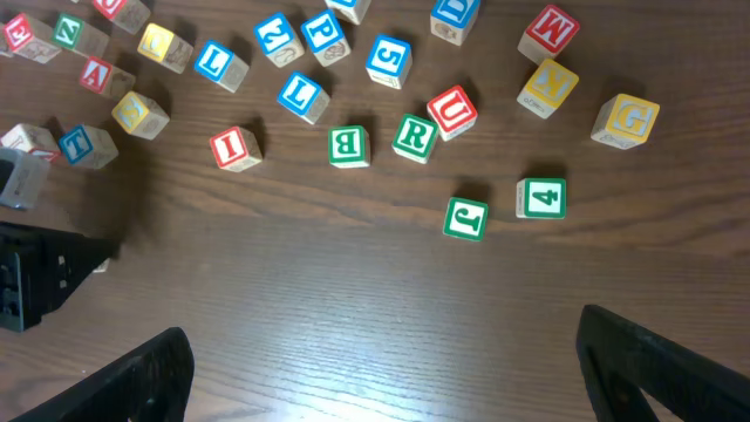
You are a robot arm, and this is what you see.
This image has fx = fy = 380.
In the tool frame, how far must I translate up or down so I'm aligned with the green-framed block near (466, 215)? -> 5.7 centimeters down
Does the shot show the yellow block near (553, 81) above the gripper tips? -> yes
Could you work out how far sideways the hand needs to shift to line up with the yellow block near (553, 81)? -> 13.8 centimeters right
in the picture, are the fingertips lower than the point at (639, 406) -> no
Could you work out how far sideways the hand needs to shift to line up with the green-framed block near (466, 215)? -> 7.4 centimeters right
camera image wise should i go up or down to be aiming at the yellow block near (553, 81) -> up
